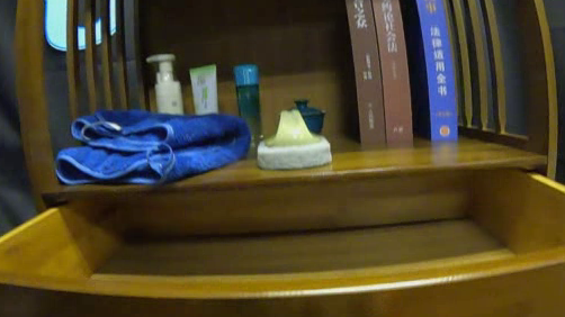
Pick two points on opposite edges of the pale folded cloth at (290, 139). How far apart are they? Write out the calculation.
True size ~ 6.3 cm
Edge pixels: (261, 142), (323, 136)
Apparent size = sqrt((323 - 261)**2 + (142 - 136)**2) = 62 px
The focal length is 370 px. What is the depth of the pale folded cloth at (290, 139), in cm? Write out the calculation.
Depth = focal length * true size / apparent size = 370 * 6.3 / 62 = 37.6 cm
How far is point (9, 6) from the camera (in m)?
0.833
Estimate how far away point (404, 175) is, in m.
0.315
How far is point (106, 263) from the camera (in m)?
0.421
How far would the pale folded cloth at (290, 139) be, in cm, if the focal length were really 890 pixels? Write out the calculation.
Depth = focal length * true size / apparent size = 890 * 6.3 / 62 = 90.4 cm
